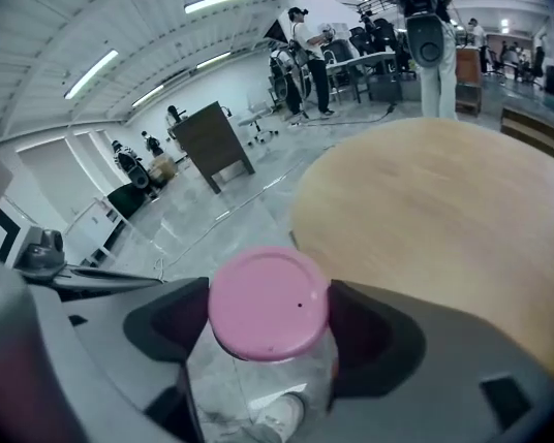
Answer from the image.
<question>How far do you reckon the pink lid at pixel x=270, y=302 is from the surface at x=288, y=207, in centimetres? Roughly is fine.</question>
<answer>87</answer>
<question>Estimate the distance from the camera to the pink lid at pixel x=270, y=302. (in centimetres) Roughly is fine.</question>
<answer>9</answer>
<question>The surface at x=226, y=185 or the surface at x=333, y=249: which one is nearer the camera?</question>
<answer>surface at x=333, y=249</answer>
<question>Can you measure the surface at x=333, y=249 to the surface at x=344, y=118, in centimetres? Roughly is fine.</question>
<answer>233</answer>
